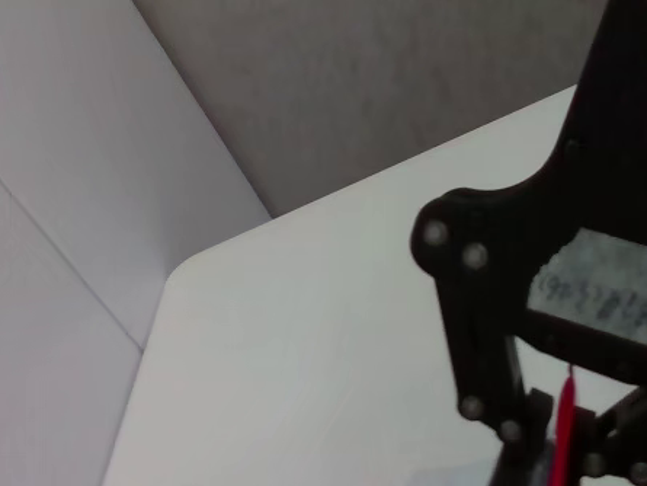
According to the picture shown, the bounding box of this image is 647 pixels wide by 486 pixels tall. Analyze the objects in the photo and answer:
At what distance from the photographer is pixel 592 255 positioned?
0.133 m

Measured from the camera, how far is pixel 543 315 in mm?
137

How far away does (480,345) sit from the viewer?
14.5 centimetres

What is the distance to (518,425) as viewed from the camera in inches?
5.91

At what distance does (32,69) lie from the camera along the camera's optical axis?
2.123 feet

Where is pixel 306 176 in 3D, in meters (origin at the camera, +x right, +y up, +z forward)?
(-0.019, 0.072, 0.963)

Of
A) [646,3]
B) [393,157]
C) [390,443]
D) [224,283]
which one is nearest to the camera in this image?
[646,3]

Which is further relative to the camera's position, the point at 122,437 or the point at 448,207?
the point at 122,437

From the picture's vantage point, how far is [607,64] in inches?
4.94

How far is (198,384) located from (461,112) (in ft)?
1.457

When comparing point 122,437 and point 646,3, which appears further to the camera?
point 122,437

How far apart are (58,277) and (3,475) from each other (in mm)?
148

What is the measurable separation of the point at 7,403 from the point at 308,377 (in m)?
0.171

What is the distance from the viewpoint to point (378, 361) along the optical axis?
1.651 ft

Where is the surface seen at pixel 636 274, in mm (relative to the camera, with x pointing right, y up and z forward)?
(47, -5, 131)

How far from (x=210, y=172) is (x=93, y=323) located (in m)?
0.302

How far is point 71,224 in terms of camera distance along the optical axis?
62.7 cm

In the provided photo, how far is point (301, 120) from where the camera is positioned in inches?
36.21

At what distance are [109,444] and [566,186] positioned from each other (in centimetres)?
50.0

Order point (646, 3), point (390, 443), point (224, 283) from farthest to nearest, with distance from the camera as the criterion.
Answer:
point (224, 283) → point (390, 443) → point (646, 3)

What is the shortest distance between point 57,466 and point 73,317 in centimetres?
10.5

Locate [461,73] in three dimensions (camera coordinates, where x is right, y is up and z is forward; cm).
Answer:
(13.5, 16.6, 87.1)

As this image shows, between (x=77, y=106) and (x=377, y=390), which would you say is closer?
(x=377, y=390)
